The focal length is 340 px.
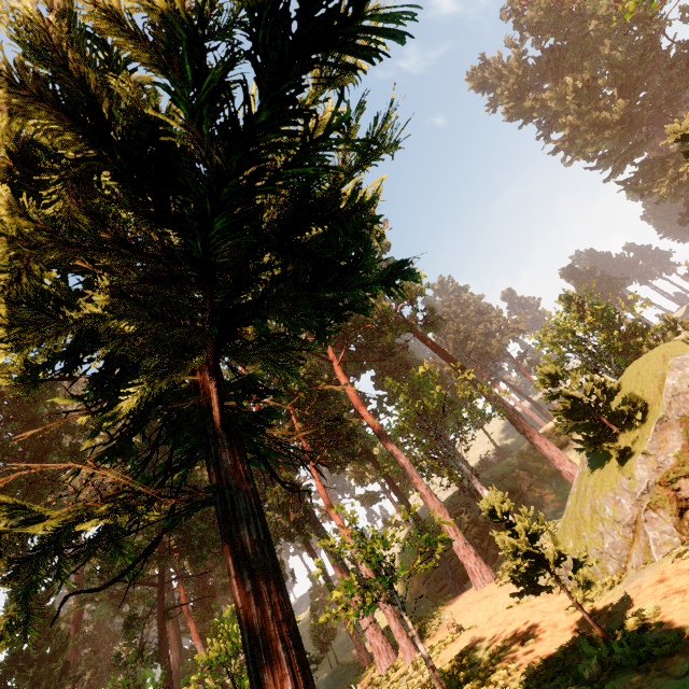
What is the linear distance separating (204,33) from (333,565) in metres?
25.4

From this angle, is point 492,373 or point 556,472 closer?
point 556,472

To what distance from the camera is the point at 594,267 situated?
74312mm

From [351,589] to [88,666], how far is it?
216ft

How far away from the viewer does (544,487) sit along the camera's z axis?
41.2 meters

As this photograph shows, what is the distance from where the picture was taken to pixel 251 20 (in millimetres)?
1309

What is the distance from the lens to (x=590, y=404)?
13578 millimetres

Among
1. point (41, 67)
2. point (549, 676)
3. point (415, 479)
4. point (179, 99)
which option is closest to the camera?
point (179, 99)

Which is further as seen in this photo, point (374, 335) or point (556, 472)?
point (556, 472)

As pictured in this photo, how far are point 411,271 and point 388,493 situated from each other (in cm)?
5936

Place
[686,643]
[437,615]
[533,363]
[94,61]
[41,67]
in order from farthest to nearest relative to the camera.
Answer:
1. [533,363]
2. [437,615]
3. [686,643]
4. [94,61]
5. [41,67]

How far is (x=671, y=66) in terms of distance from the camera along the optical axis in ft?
152

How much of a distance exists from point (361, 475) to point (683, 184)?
6640cm

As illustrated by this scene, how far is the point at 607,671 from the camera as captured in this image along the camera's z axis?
6.04 m

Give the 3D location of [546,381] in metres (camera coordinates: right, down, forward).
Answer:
(8.34, 1.53, 14.23)

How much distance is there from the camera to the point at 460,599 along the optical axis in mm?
21188

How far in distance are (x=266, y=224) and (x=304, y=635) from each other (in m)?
79.3

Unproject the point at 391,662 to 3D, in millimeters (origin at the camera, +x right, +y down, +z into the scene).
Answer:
(2521, 17127, 18547)

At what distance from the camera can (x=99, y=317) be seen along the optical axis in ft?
6.70

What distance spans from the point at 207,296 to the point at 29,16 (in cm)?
141

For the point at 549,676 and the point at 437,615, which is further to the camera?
the point at 437,615

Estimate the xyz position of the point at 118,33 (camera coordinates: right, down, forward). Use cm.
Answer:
(-96, -133, 147)

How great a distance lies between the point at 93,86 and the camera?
1.46 metres
